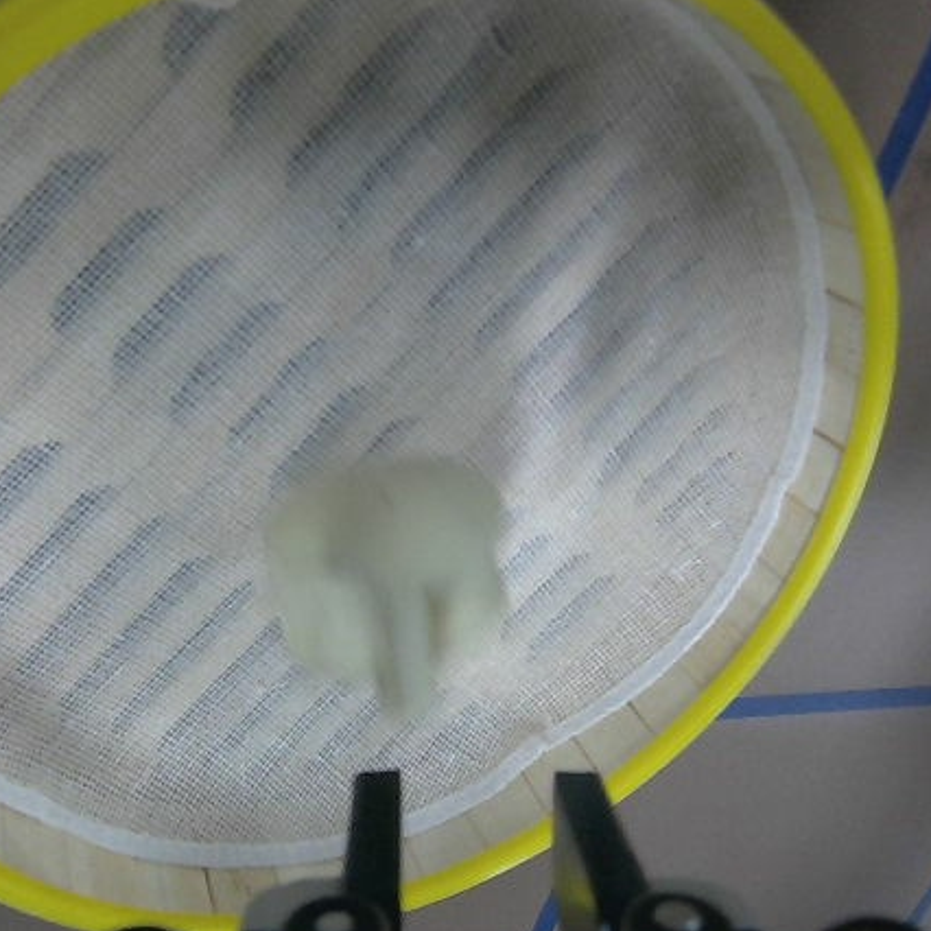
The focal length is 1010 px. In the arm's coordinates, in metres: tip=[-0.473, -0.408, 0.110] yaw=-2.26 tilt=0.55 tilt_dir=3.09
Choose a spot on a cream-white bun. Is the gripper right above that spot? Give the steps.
Cream-white bun: at (392, 571)
Going straight down, the gripper lands at: (343, 579)
Offset right in the image ≈ 0.011 m
Offset up in the image ≈ 0.000 m
Image right, in the arm's axes = (cos(yaw), sin(yaw)) = (cos(-2.26), sin(-2.26)) = (-0.636, -0.772)
Image up, in the arm's axes = (-sin(yaw), cos(yaw)) = (0.772, -0.636)
Move = offset right × image right + offset up × image up = 0.011 × (-0.636, -0.772) + 0.000 × (0.772, -0.636) = (-0.007, -0.008) m
New position = tip + move = (-0.473, -0.408) + (-0.007, -0.008) = (-0.480, -0.416) m
Distance to move = √((-0.007)² + (-0.008)²) = 0.011 m
Lined up (within 0.02 m)? 0.011 < 0.02, so yes
